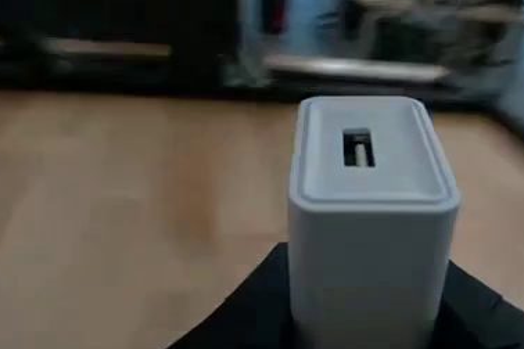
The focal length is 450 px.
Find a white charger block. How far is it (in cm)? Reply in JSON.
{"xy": [373, 190], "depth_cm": 6.3}
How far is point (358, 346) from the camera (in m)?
0.074
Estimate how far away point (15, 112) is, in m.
0.399
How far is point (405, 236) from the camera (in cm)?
6.3
